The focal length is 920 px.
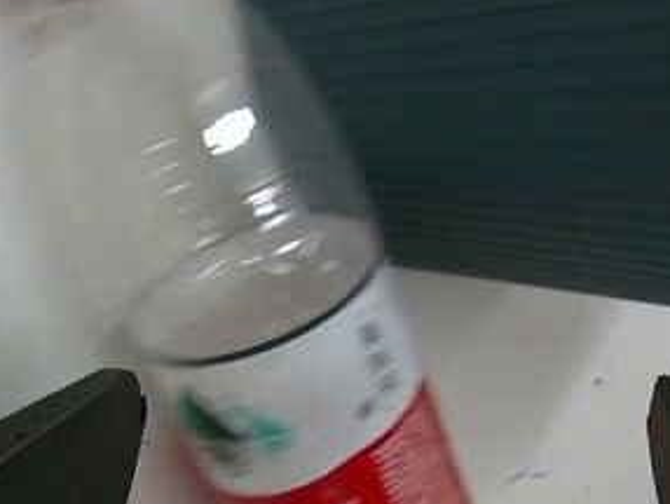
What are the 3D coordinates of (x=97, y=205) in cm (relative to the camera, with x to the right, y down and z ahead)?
(-5.2, -1.0, 21.0)

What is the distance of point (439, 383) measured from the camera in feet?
1.125

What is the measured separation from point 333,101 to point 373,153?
0.059 ft

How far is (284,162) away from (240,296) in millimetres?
32

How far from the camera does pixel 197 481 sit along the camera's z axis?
256 millimetres

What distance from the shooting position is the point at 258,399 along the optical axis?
8.16 inches

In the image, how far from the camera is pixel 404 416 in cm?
22.4

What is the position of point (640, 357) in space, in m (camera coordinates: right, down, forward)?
(0.169, 0.058, 0.493)

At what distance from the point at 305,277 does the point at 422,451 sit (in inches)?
2.32

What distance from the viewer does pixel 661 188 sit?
19.6 cm

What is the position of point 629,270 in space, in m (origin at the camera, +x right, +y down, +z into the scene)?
(0.073, 0.005, 0.222)

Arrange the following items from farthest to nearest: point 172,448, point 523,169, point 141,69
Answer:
point 172,448
point 523,169
point 141,69

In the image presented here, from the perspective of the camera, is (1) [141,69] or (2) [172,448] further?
(2) [172,448]

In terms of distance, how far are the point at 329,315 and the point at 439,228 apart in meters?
0.063

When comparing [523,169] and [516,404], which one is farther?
[516,404]

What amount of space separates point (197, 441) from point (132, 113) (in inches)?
3.10

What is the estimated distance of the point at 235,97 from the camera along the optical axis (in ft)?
0.665

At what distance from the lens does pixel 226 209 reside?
19.8cm

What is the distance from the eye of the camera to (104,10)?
0.644 ft

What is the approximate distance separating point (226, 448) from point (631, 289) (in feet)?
0.362

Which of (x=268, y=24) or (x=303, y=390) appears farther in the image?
(x=268, y=24)

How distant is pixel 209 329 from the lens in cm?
20.4

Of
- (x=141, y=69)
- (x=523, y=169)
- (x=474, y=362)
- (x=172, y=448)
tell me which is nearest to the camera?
(x=141, y=69)
